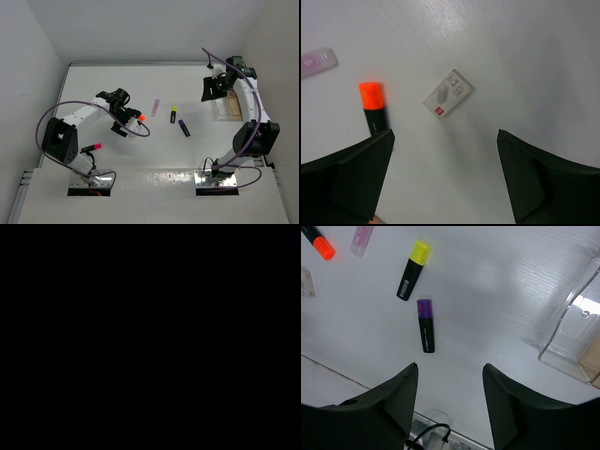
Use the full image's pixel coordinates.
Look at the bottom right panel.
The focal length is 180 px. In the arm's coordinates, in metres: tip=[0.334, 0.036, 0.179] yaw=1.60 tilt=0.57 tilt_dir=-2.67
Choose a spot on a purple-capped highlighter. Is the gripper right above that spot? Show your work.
Purple-capped highlighter: at (426, 326)
Where the gripper would land: (480, 316)
Gap right in the image ≈ -0.099 m
Gap up in the image ≈ -0.021 m
Image right, in the arm's axes = (cos(yaw), sin(yaw)) = (cos(1.60), sin(1.60)) = (-0.029, 1.000)
Image up, in the arm's axes = (-sin(yaw), cos(yaw)) = (-1.000, -0.029)
Move = gap right × image right + gap up × image up = -0.099 × (-0.029, 1.000) + (-0.021) × (-1.000, -0.029) = (0.024, -0.098) m
Target = tip + move = (0.334, 0.036) + (0.024, -0.098) = (0.358, -0.062) m
Length of the move = √(0.024² + (-0.098)²) = 0.101 m
Lined up (within 0.02 m)? 0.101 ≥ 0.02, so no
